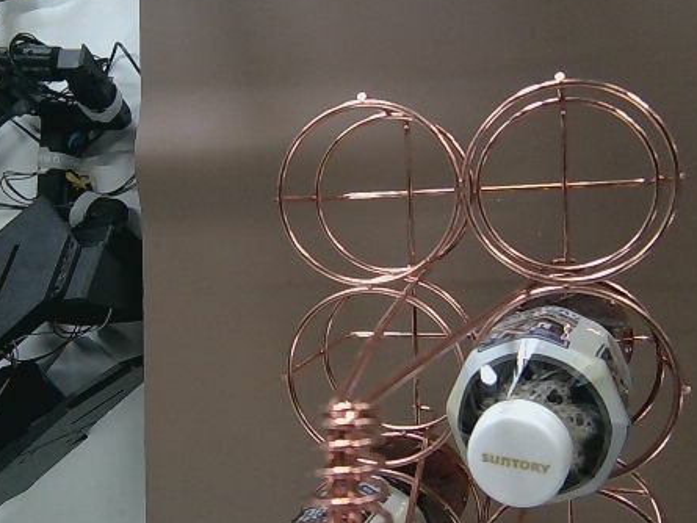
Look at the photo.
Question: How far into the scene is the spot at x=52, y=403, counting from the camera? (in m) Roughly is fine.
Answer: about 0.71 m

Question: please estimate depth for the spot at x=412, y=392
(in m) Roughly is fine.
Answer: about 0.55 m

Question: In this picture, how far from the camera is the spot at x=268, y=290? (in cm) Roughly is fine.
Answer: about 57 cm

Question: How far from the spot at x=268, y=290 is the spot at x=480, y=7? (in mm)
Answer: about 263 mm

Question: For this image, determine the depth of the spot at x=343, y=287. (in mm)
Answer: about 563 mm

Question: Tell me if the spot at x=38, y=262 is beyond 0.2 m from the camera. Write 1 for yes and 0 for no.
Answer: 1

